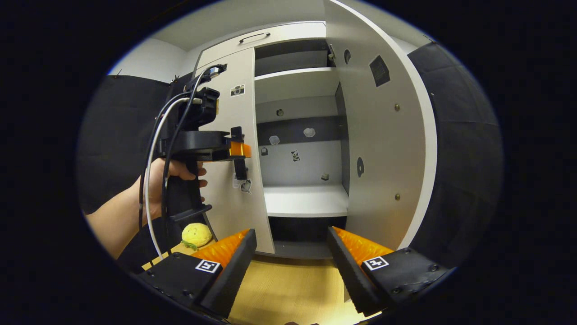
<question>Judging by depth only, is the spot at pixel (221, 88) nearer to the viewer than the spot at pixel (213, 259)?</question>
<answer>no</answer>
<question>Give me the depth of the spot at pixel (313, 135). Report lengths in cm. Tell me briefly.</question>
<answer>Looks like 63.7 cm.</answer>
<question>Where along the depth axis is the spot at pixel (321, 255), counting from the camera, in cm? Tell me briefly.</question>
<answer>Maybe 41.7 cm.</answer>
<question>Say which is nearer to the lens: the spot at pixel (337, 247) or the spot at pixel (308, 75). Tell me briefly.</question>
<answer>The spot at pixel (337, 247), by the look of it.</answer>
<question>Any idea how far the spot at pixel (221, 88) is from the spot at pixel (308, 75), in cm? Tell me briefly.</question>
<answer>About 27.7 cm, straight-line.</answer>
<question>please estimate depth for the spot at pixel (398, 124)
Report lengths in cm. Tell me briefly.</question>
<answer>Roughly 10.6 cm from the viewpoint.</answer>
